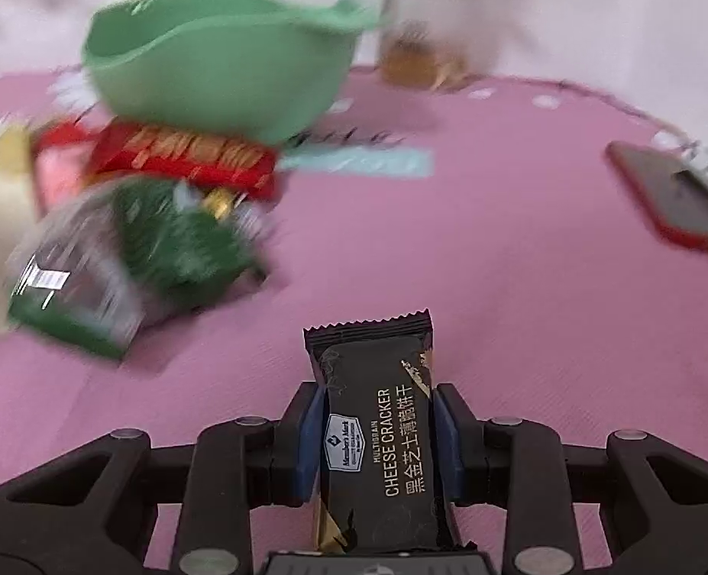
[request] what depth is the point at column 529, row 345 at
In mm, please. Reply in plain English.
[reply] The distance from the camera to the point at column 529, row 345 is 239 mm.
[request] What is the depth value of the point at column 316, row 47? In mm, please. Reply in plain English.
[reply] In this image, the depth of the point at column 316, row 47 is roughly 321 mm.
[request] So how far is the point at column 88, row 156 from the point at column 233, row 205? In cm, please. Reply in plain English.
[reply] As the crow flies, the point at column 88, row 156 to the point at column 233, row 205 is 10.1 cm.
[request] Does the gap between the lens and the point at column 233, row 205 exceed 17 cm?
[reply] yes
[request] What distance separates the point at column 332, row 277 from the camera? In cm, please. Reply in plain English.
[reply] From the lens, the point at column 332, row 277 is about 27.1 cm away.
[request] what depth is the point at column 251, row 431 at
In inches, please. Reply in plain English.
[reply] The range from the camera to the point at column 251, row 431 is 3.7 in.
